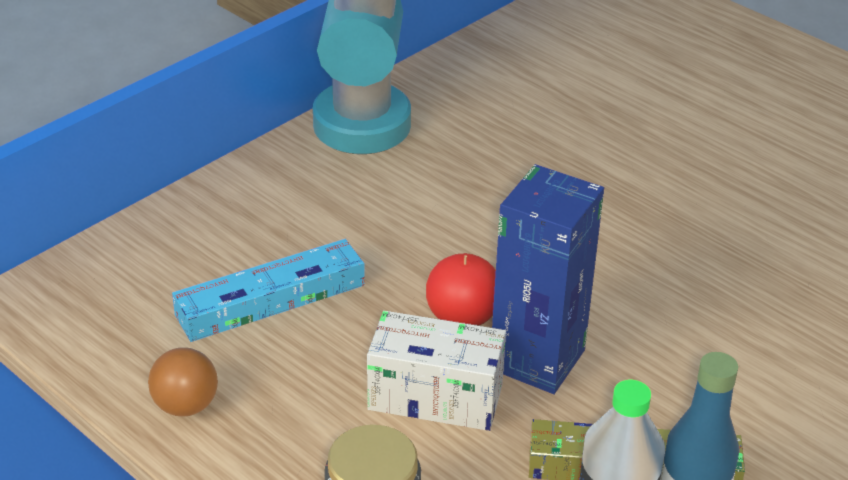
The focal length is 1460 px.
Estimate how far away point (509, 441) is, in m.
1.412
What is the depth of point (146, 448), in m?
1.396
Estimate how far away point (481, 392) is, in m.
1.391
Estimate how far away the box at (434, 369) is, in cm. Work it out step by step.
True size ≈ 13.3 cm
Edge pixels: (367, 359), (502, 381)
Size in pixels = √((502 − 367)² + (381 − 359)²) = 137 px
Depth = focal length × true size ÷ size in pixels = 1460 × 13.3 ÷ 137 = 141.7 cm
